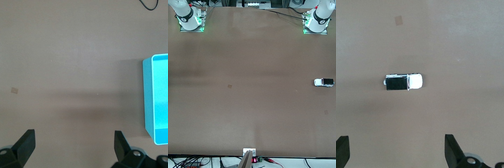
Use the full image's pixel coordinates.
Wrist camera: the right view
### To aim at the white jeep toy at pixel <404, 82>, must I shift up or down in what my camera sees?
Move the hand up.

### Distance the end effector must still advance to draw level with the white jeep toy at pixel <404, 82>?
About 0.386 m along the axis.

